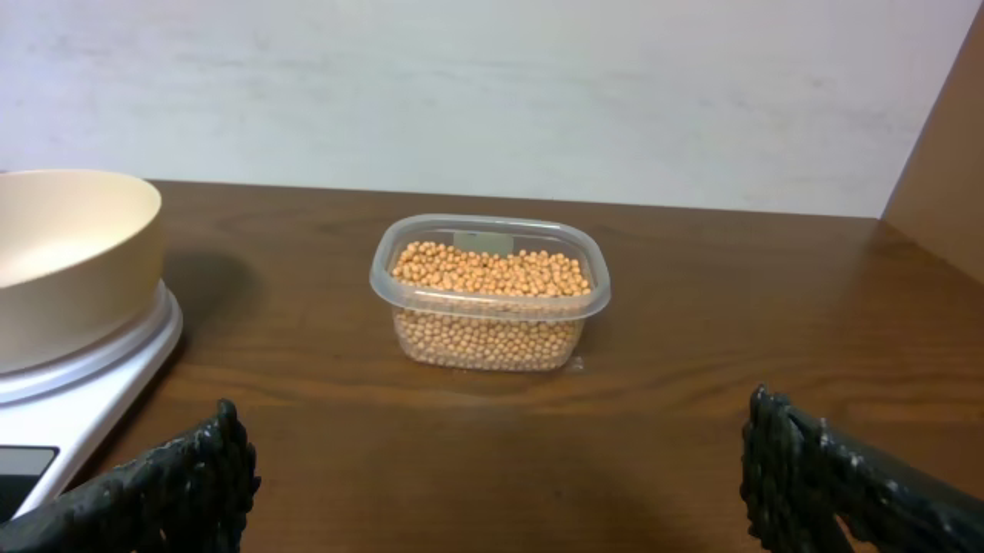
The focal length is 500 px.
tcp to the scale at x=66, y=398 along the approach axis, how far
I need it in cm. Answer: 15.0
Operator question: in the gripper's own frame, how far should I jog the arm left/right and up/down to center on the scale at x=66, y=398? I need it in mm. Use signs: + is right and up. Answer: -237, -108
